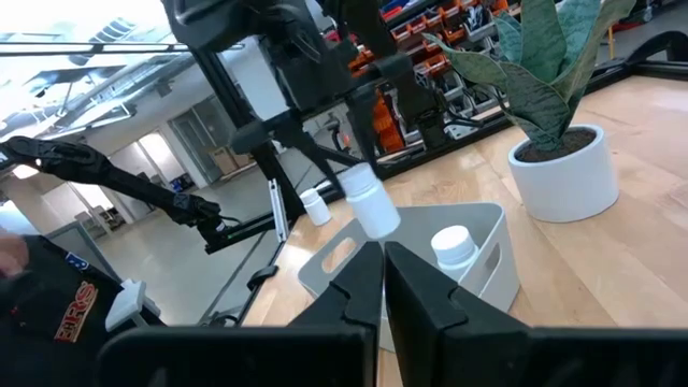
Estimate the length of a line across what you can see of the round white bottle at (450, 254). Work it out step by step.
Real size ≈ 3.7 cm
Edge pixels: (438, 261), (473, 242)
Size in the image = √((473 − 438)² + (261 − 242)²) = 40 px
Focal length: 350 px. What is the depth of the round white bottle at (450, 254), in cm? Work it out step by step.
Distance = focal length × real size / size in the image = 350 × 3.7 / 40 = 32.4 cm
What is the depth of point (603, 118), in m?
0.550
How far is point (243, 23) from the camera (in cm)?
26.5
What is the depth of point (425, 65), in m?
2.616
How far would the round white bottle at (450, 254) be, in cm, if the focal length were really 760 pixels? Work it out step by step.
Distance = focal length × real size / size in the image = 760 × 3.7 / 40 = 70.3 cm
